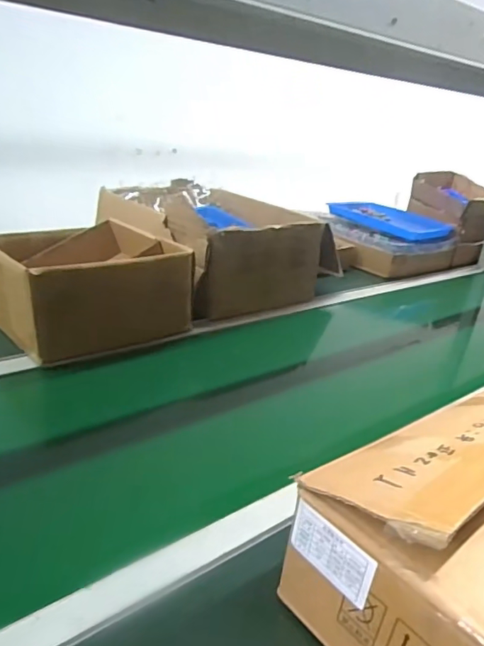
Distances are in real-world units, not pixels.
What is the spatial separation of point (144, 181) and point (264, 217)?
1748 mm

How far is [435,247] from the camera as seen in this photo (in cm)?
149.0

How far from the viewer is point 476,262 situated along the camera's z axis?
1.63 m

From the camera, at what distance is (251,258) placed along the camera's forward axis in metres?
1.01

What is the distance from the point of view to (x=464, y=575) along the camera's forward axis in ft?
1.03

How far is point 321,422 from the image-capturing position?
1.09m

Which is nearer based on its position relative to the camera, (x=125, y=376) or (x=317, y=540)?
(x=317, y=540)

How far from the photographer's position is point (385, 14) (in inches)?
16.42

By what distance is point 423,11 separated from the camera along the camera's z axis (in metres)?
0.44

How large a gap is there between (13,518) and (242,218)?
0.85 m

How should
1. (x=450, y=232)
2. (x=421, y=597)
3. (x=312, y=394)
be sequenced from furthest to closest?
(x=450, y=232) > (x=312, y=394) > (x=421, y=597)

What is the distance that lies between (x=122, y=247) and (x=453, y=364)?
118.8cm

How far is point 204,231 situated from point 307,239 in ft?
0.79

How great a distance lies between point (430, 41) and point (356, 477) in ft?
1.21

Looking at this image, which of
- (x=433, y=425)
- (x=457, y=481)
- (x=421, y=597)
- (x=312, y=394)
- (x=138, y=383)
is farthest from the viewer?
(x=312, y=394)

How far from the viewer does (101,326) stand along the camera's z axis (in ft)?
2.76

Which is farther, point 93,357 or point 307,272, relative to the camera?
point 307,272

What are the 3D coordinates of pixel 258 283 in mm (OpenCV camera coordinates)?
(34, -75, 1040)

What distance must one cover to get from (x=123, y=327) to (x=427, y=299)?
105.1 cm

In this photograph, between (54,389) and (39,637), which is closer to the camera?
(39,637)

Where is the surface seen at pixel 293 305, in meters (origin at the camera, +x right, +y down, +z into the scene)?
(0.117, -0.035, 1.149)

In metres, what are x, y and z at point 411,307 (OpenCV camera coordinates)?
(0.514, -0.045, 1.541)

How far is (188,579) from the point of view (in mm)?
459
